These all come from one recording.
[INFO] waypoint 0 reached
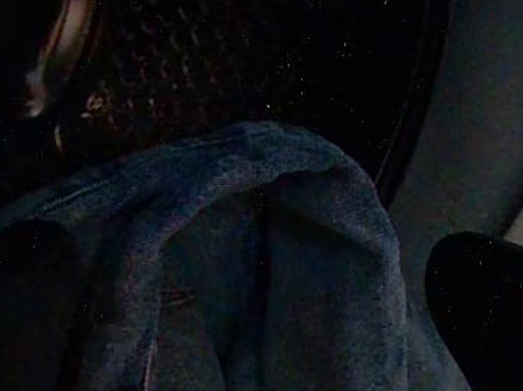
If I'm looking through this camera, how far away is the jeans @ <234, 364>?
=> around 21.3cm
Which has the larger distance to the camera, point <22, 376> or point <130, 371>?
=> point <130, 371>
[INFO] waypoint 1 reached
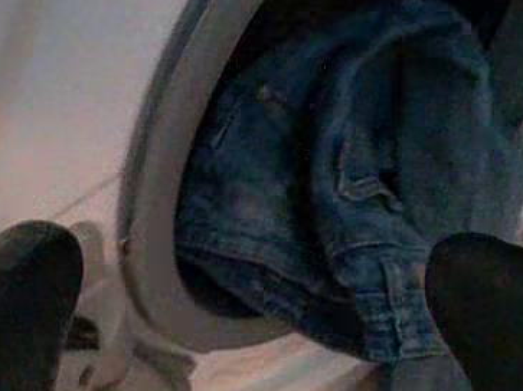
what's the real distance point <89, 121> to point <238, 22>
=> around 5.4cm
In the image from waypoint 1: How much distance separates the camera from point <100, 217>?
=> around 19.1cm
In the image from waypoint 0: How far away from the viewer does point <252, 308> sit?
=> around 21.7cm
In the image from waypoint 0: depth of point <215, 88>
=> around 42.8cm
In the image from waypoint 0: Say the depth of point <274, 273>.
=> around 21.6cm
